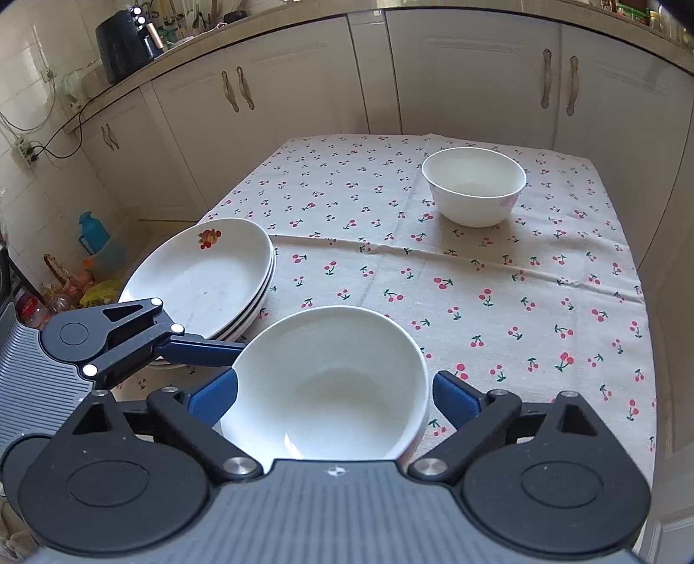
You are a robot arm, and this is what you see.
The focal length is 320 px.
Estimate how far from the lens the point at (325, 326) is. roughly 0.170 m
Out of the point at (424, 328) and the point at (249, 431), which one is the farther away? the point at (424, 328)
Between the point at (249, 431) and the point at (140, 349), how far is it? roughly 0.072 m
Does the point at (92, 349) fall at a range of less than 0.2 m from the camera? Return a boolean. true
Quick one: depth of the point at (343, 322)? roughly 0.167 m
